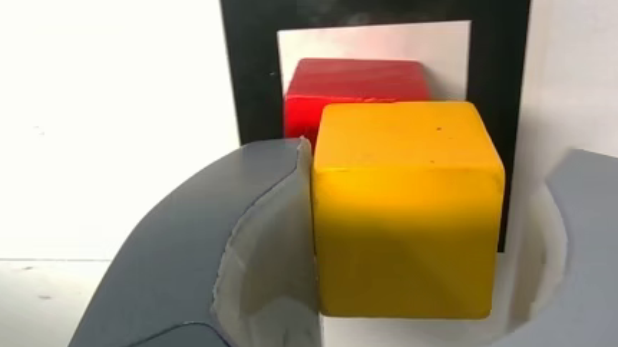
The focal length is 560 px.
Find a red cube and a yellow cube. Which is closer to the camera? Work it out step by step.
Red cube: at (323, 81), depth ≈ 16.5 cm
Yellow cube: at (409, 179), depth ≈ 11.2 cm
Depths: 11.2 < 16.5
Closer: yellow cube
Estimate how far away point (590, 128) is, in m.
0.187
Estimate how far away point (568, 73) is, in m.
0.179
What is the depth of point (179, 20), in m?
0.185
